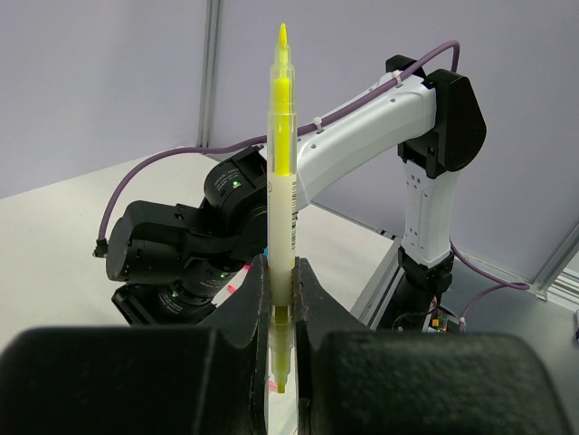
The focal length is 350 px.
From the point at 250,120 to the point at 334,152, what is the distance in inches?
30.56

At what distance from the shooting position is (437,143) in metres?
0.386

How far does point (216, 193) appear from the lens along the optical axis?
318 millimetres

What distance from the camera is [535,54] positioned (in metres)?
0.672

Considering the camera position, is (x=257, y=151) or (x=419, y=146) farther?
(x=419, y=146)

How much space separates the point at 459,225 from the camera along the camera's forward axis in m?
0.873

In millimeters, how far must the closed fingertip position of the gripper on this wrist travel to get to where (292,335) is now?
31

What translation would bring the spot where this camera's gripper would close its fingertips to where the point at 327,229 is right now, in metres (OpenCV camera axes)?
(0.091, 0.002, 0.706)

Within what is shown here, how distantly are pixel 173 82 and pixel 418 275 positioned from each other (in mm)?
813

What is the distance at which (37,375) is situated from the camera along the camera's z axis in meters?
0.031

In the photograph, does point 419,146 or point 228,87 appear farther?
point 228,87

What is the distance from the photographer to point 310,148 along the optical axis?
0.323 metres

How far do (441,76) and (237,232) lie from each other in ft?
0.810

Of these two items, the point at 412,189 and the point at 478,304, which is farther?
the point at 478,304

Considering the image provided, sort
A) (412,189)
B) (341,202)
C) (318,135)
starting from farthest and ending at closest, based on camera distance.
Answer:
(341,202) > (412,189) > (318,135)

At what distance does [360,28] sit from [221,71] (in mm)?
431

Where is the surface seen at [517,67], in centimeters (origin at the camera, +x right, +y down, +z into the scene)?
(44.9, -30.4, 69.2)

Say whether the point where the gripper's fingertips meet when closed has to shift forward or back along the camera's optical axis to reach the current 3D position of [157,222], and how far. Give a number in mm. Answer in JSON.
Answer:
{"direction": "forward", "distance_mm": 138}

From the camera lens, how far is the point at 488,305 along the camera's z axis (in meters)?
0.722

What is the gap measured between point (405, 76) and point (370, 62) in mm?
524

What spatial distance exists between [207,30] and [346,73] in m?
0.424

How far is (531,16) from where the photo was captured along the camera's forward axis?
65.3 centimetres

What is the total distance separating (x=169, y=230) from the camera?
11.58 inches

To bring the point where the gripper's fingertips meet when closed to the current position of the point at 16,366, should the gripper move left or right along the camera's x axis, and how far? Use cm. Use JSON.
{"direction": "left", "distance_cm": 2.3}

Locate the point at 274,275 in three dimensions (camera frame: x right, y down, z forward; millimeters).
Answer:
(-6, 19, 125)

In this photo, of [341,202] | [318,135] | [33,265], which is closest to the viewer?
[318,135]

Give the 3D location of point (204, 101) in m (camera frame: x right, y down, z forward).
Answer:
(-0.266, -0.367, 1.087)
